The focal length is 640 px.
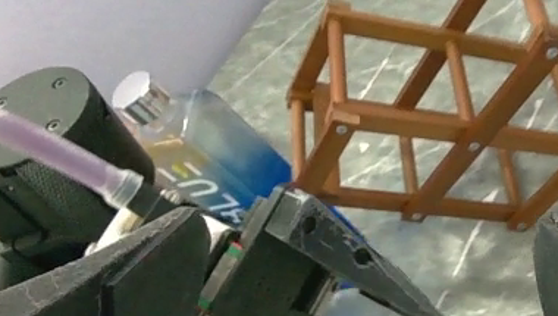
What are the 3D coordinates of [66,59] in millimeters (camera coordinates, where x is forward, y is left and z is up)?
(867, 264, 126)

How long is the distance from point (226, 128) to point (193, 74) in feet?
1.665

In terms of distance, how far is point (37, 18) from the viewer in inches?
32.80

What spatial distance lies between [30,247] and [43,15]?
59.6cm

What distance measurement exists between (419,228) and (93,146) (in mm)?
435

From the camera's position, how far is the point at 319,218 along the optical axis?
265 mm

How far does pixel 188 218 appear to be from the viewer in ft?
0.469

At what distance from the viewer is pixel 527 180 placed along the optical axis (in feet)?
1.969

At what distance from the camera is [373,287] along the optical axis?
0.275 metres

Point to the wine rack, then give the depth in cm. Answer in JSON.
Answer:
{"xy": [549, 46], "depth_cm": 39.1}

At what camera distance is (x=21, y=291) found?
4.07 inches

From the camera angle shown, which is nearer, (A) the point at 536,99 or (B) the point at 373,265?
(B) the point at 373,265

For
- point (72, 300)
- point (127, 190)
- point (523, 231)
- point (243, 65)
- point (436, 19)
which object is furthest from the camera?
point (243, 65)

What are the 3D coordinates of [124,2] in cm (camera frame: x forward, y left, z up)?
(90.0, 20.3, 20.9)

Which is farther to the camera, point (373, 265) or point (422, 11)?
point (422, 11)

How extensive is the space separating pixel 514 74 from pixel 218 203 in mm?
254

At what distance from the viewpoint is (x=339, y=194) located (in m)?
0.538

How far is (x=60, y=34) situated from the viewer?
85.7 centimetres
